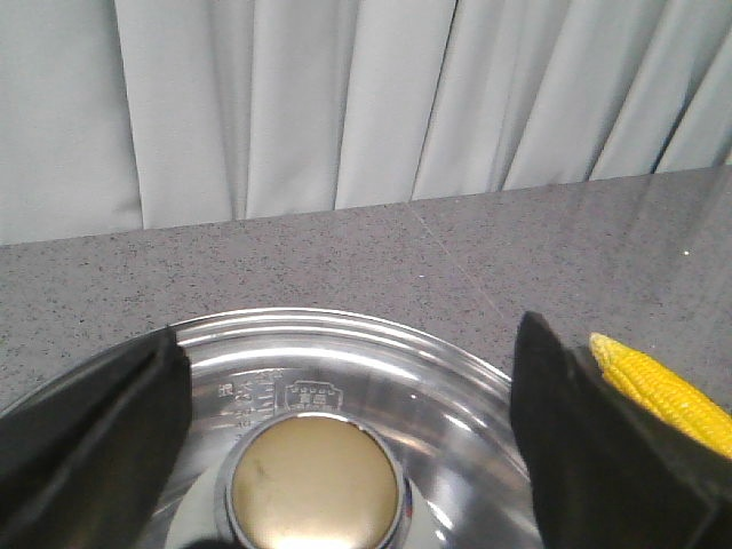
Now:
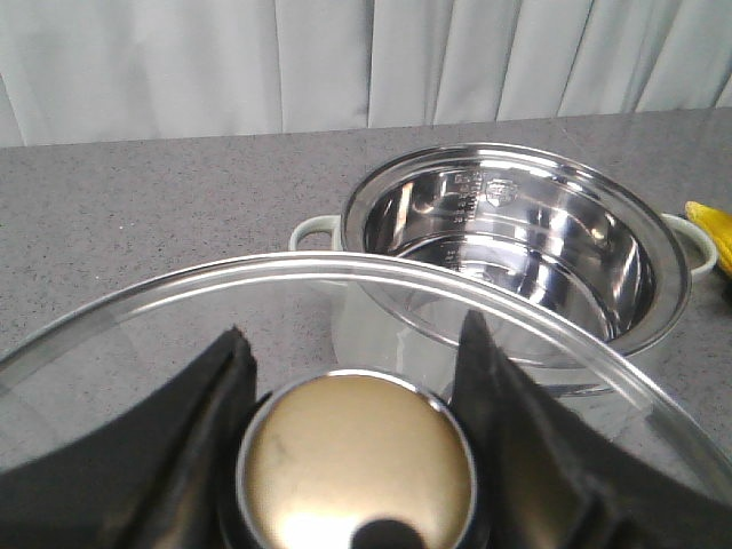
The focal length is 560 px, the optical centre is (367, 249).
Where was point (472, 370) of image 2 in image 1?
on the gripper
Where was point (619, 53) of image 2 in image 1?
[481, 121]
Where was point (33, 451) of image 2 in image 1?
out of view
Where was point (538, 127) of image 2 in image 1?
[388, 216]
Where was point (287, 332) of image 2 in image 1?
out of view
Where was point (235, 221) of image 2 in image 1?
out of view
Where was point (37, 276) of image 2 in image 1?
out of view
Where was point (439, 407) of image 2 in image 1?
moved
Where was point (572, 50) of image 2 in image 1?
[424, 118]
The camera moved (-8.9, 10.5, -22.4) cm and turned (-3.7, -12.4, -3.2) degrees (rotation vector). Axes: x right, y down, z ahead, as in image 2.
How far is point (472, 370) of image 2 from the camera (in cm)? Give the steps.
Match in image 1: it moves with the camera, so can't triangulate
Estimated depth ≈ 11.4 cm
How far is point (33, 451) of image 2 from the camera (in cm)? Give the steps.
Match in image 1: out of view, so can't triangulate
Estimated depth ≈ 34.8 cm
